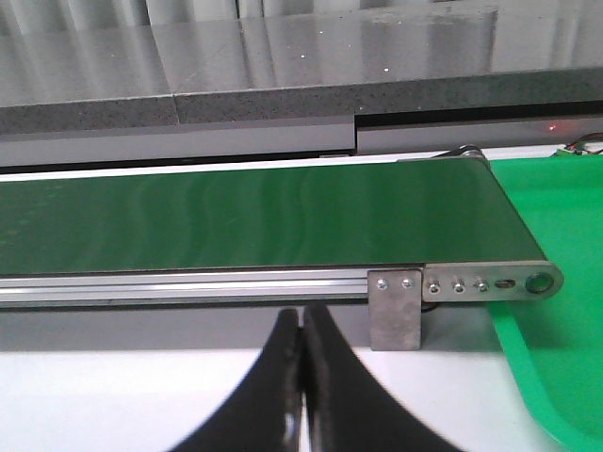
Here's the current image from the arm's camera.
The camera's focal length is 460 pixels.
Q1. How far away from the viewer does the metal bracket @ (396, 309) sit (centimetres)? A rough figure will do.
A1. approximately 30 cm

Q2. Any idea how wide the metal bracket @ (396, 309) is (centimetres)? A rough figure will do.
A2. approximately 3 cm

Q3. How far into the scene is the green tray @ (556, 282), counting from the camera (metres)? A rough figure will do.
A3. approximately 0.27 m

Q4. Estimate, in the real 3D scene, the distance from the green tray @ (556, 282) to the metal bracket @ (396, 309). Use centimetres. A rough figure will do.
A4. approximately 9 cm

